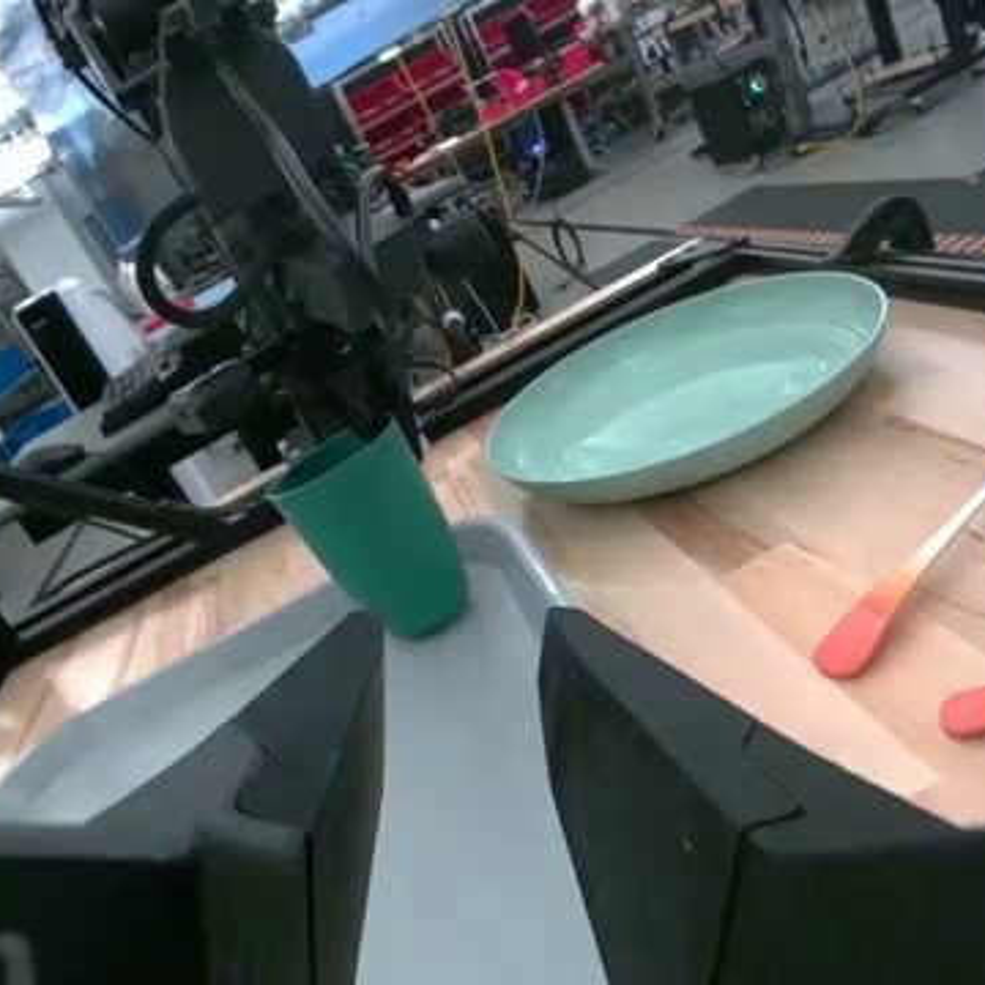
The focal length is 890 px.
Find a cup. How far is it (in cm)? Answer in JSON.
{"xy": [354, 496], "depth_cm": 45.2}
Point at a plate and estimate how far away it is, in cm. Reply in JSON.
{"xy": [688, 395], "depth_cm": 61.7}
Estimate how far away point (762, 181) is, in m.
5.038
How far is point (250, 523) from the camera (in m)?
0.822
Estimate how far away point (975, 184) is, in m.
3.566
